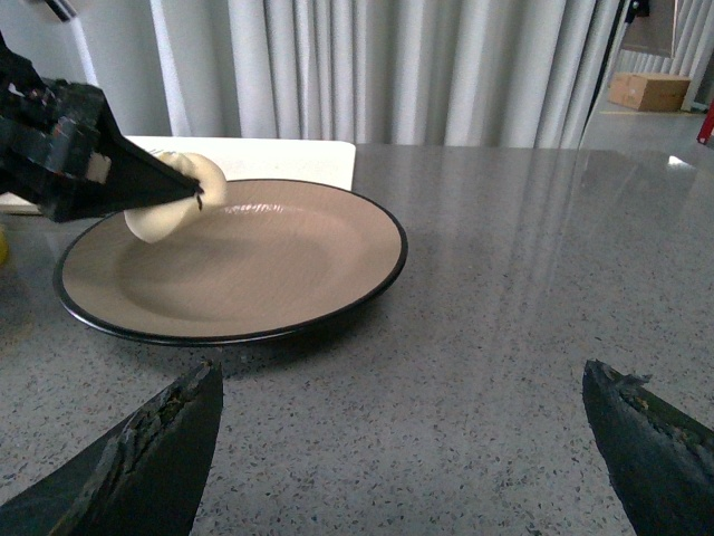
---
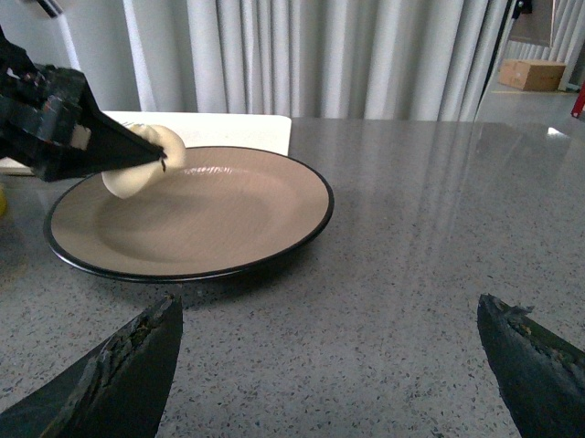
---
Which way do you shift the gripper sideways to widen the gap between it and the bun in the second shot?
right
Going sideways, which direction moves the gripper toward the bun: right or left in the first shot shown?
left
